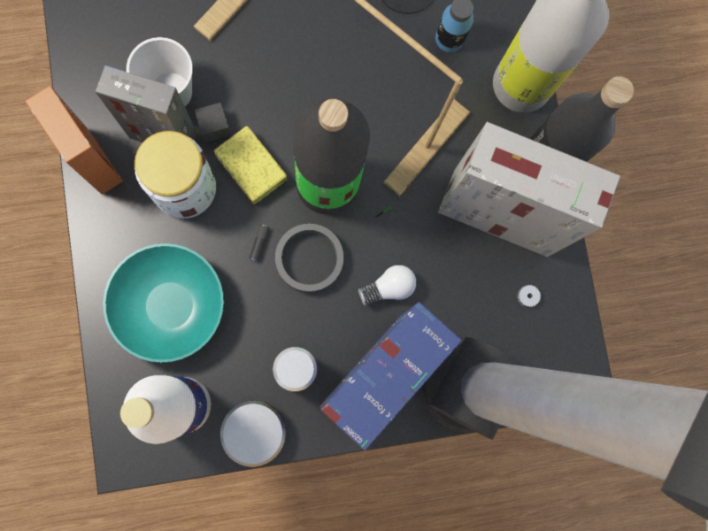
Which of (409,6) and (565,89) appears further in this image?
(565,89)

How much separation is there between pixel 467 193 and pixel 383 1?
362mm

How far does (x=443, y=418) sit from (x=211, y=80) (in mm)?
575

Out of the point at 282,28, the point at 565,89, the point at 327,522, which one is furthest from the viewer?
the point at 565,89

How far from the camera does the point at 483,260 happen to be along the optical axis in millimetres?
1167

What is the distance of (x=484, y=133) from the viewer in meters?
0.960

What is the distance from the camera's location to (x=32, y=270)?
1.837m

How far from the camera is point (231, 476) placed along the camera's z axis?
179.5 centimetres

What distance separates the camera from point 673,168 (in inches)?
76.62

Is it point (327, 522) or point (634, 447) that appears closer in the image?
point (634, 447)

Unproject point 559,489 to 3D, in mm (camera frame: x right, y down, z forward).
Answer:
(454, 495, 1827)

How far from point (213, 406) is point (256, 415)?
70mm

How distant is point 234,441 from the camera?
1080mm

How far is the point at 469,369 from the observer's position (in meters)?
1.009

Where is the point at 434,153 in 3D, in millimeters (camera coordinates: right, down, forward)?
(115, -159, 1175)

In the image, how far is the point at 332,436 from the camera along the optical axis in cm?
112.2

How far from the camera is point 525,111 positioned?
119.4 centimetres

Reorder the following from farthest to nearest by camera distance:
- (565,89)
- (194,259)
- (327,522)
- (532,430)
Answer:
(565,89) → (327,522) → (194,259) → (532,430)

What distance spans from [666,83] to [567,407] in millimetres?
1489

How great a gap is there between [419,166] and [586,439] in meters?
0.572

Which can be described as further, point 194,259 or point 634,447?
point 194,259

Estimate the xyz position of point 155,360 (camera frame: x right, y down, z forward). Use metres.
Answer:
(-0.258, 0.124, 1.075)

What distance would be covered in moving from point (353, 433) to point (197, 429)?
29.0cm
